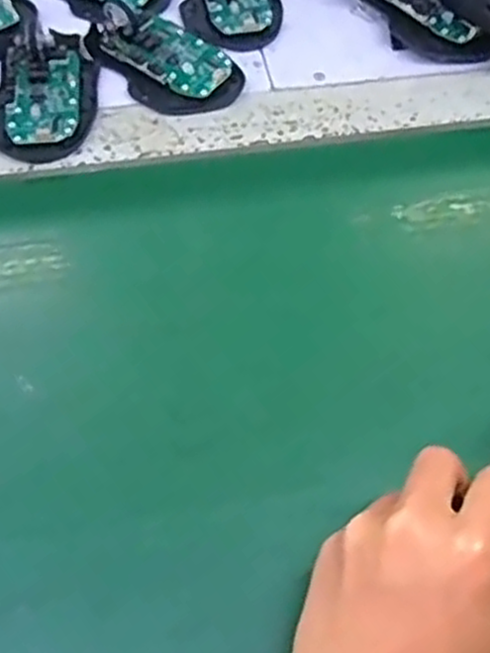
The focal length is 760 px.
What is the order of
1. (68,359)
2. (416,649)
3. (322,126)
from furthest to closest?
(322,126) > (68,359) > (416,649)

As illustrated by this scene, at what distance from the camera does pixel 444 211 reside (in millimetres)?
449

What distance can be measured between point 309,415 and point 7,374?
0.512 ft

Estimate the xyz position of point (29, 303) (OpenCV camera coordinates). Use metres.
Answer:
(-0.117, -0.013, 0.417)

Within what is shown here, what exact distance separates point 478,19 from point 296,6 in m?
0.135

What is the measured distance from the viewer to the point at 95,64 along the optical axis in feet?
1.715

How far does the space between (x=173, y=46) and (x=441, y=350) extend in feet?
0.911

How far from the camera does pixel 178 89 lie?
50.4 centimetres

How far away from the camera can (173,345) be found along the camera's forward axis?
15.87 inches

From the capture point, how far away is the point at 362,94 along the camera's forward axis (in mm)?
517

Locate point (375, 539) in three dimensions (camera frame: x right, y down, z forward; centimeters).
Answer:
(4.8, 7.7, 28.0)

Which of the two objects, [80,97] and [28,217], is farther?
[80,97]

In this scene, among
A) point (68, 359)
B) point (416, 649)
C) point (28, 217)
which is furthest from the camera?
point (28, 217)

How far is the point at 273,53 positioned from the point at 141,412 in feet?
0.956

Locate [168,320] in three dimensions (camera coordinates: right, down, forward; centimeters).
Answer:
(-4.0, -0.4, 40.9)

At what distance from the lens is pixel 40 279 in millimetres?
425

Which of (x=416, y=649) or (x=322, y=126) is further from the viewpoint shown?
(x=322, y=126)

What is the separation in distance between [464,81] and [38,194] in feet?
0.977

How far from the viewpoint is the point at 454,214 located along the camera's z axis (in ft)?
1.467

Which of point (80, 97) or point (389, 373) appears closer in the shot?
point (389, 373)

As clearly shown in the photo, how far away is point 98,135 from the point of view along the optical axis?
1.600 ft

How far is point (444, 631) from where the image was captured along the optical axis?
0.864 feet
